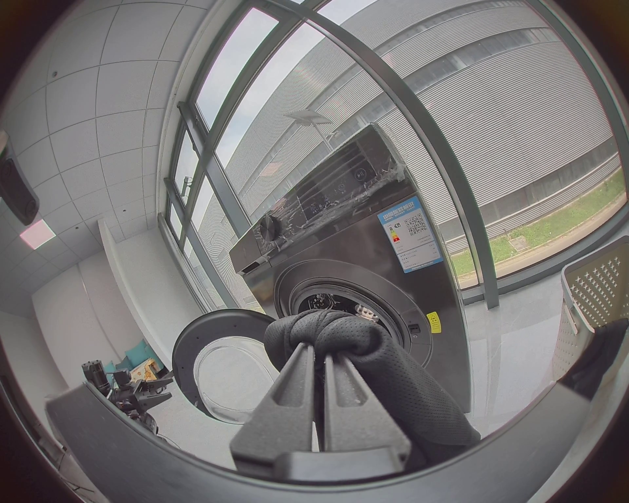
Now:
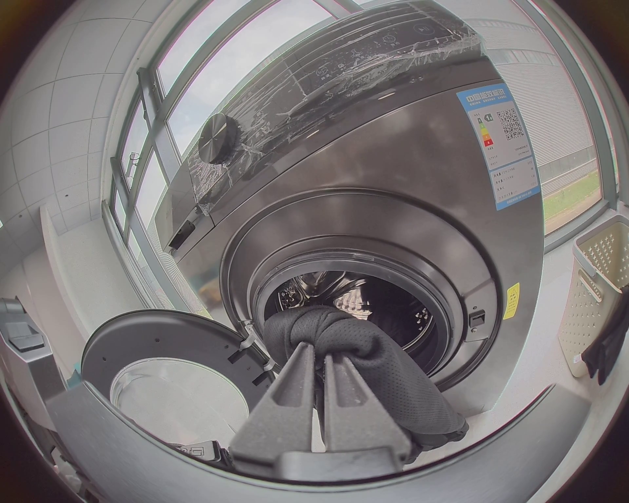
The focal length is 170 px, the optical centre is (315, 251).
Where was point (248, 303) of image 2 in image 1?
[289, 307]
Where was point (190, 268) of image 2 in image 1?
[256, 284]
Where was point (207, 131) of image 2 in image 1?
[264, 224]
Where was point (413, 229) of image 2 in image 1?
[363, 279]
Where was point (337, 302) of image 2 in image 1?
[357, 308]
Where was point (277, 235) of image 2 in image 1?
[303, 275]
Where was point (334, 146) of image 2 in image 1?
[323, 243]
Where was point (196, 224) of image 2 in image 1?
[260, 263]
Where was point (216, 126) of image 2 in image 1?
[268, 222]
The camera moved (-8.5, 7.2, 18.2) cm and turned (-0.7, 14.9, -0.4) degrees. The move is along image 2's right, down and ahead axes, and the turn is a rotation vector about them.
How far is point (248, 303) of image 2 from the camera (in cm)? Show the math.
Match in image 1: (289, 307)
Lens distortion: small
With the camera's turn undone = (289, 307) rotated by (0.7, -14.9, 0.4) degrees = (241, 309)
Shift in x = 241 - 248 = -7 px, too small to triangulate
Depth ~ 28.0 cm
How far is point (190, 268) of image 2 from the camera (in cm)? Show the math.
Match in image 1: (256, 284)
Lens distortion: too large to triangulate
Depth ~ 29.1 cm
